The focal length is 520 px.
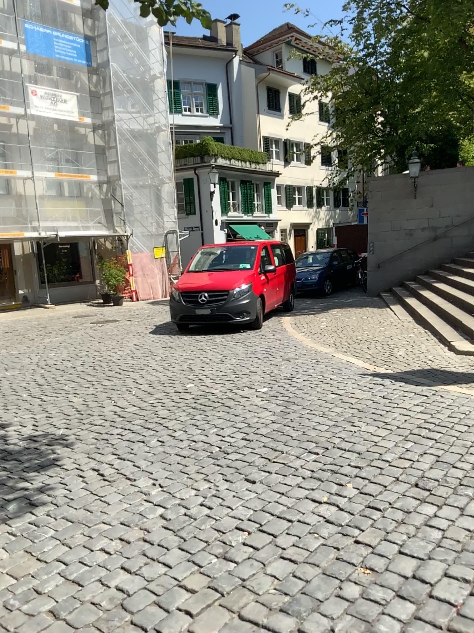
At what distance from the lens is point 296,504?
10.3 feet

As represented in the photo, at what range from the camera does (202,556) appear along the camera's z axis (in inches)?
103

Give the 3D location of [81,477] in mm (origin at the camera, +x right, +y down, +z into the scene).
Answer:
(-1109, 1150, 3682)

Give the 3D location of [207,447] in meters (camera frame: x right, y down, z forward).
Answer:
(-0.24, 1.05, 4.09)

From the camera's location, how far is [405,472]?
351 cm

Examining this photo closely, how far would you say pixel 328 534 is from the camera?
2.79m

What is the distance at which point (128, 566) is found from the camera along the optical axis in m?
2.59

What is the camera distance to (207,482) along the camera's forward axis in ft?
11.5

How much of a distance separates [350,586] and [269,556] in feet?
1.46

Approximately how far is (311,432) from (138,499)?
5.17ft

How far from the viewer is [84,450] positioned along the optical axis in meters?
4.11

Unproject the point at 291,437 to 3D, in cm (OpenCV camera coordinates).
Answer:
(43, 99, 419)

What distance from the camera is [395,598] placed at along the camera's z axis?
2.22 m

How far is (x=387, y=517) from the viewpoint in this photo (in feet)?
9.69

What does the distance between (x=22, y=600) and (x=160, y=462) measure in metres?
1.57
